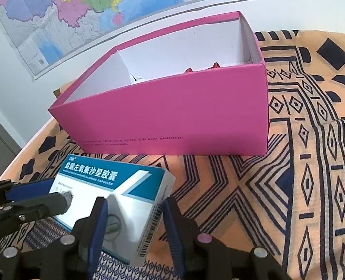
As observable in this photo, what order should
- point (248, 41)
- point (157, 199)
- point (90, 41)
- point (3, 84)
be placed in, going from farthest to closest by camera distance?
point (3, 84) → point (90, 41) → point (248, 41) → point (157, 199)

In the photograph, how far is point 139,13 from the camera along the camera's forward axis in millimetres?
373

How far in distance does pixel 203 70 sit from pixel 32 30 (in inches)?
26.08

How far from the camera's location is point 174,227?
0.283 feet

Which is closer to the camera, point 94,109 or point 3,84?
point 94,109

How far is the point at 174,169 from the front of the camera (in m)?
0.22

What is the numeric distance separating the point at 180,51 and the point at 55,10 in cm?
39.1

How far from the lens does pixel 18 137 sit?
1.11 metres

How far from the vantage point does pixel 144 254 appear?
10.6 cm

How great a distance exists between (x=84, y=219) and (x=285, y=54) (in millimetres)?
407

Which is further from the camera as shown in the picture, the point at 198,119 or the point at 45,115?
the point at 45,115

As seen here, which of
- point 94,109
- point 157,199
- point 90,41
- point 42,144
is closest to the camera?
point 157,199

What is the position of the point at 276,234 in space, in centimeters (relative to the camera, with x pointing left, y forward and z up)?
(-9.1, 13.0, -7.4)

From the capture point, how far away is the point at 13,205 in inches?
3.89

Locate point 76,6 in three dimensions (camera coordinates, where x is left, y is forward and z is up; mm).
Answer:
(231, 379, 367)

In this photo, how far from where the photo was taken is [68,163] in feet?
0.54

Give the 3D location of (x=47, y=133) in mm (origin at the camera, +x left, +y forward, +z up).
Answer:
(336, 448, 24)

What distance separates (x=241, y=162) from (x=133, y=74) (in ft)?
1.15

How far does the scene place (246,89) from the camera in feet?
0.49

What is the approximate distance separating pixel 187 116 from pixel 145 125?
5.3 cm

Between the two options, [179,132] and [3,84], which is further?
[3,84]

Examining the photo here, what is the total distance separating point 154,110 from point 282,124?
0.16 meters

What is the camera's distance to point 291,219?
5.28 inches
